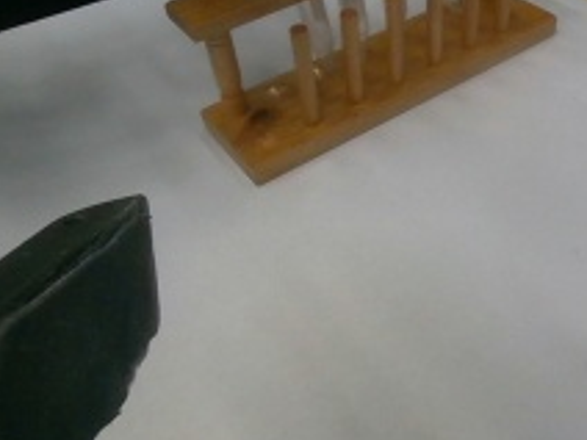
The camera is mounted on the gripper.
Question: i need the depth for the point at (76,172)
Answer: 368mm

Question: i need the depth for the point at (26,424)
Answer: 67mm

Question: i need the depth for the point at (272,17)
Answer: 468mm

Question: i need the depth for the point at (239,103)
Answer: 351mm

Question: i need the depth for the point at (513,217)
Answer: 290mm

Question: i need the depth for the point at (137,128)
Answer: 390mm

